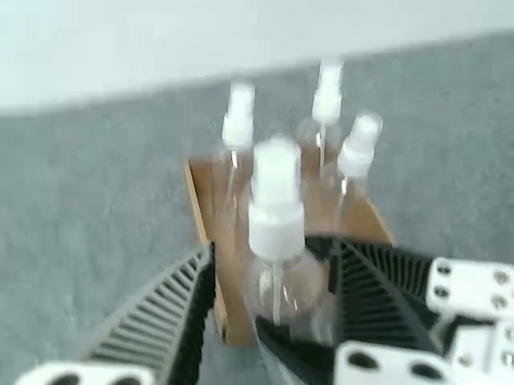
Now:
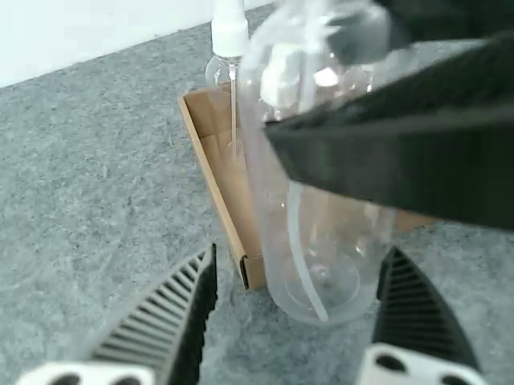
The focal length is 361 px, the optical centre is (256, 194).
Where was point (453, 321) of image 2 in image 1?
on the gripper
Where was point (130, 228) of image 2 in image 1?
[127, 271]
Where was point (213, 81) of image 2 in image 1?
[217, 156]
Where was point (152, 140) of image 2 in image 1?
[153, 189]
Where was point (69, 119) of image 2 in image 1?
[78, 159]
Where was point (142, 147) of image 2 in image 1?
[144, 195]
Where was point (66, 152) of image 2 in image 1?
[73, 191]
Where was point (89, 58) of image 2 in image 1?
[101, 100]
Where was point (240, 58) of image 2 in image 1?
[243, 147]
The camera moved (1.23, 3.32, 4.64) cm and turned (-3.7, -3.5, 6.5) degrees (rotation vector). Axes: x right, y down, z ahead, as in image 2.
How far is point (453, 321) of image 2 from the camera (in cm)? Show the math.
In image 1: it moves with the camera, so can't triangulate
Depth ~ 8.5 cm
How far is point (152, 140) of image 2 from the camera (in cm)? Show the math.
In image 1: (153, 189)
Lens distortion: small
Corrected for the turn = (153, 189) rotated by (3.7, 3.5, -6.5) degrees = (175, 176)
Parallax in y = 176 - 140 = 36 px
Pixels from centre = 176 - 194 = -18 px
Depth = (focal length * move down - pixels from centre * move ahead) / parallax = (361 * 3.32 - (-18) * 4.64) / 36 = (1198.52 - (-83.52)) / 36 = 1282.04 / 36 = 35.6 cm
